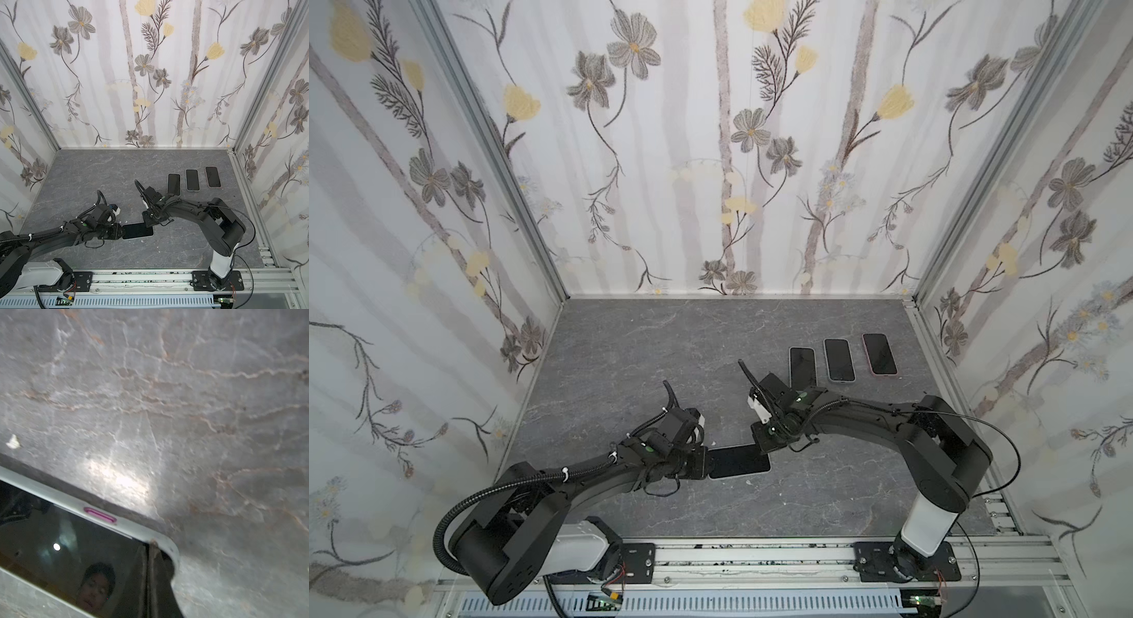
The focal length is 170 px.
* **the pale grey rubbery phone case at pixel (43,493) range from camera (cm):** 10.7
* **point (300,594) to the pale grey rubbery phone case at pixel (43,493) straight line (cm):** 15.3
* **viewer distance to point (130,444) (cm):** 9.6
